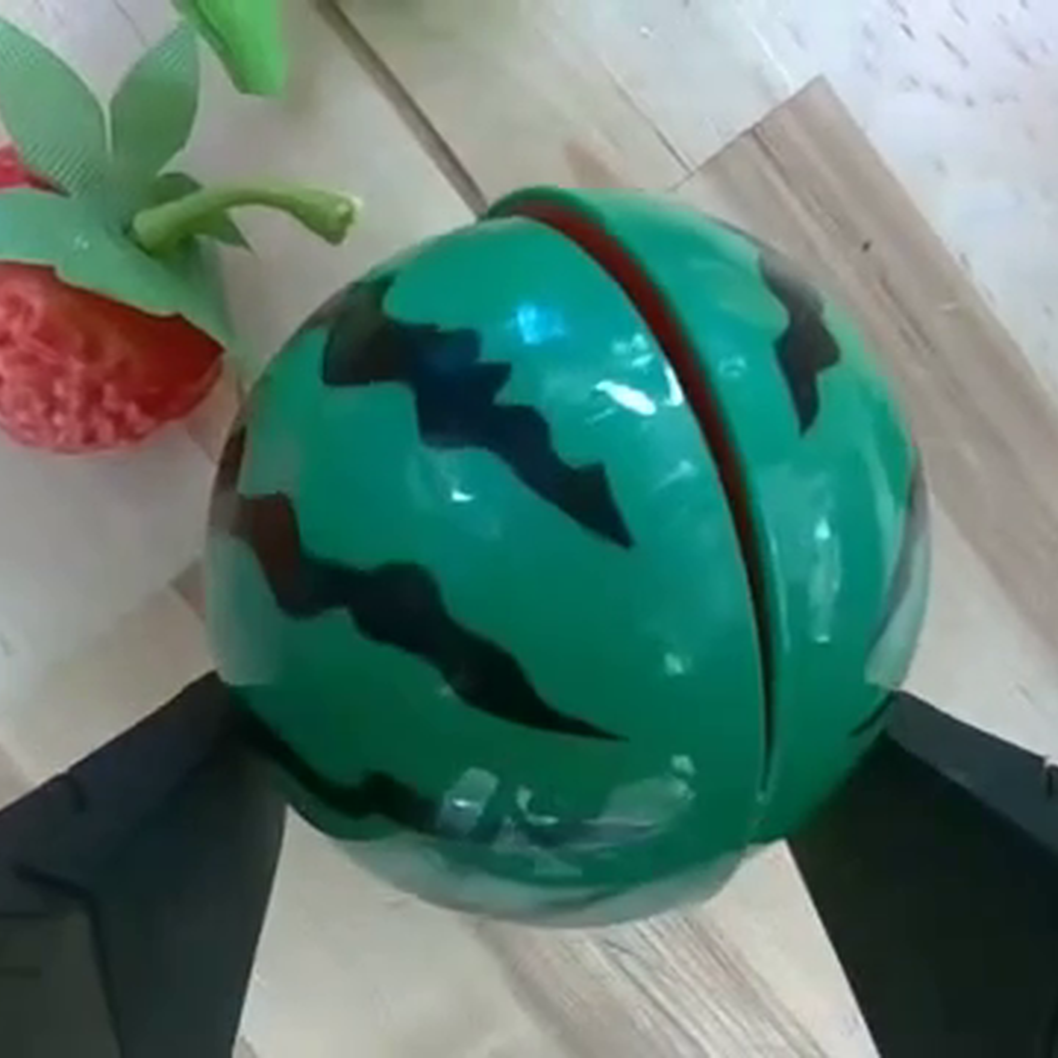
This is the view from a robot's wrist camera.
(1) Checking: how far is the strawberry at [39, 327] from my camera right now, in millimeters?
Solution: 90 mm
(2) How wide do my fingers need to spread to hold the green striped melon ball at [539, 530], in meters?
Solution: 0.056 m
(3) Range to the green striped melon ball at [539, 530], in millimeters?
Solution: 65 mm
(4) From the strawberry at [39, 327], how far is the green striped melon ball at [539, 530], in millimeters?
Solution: 55 mm
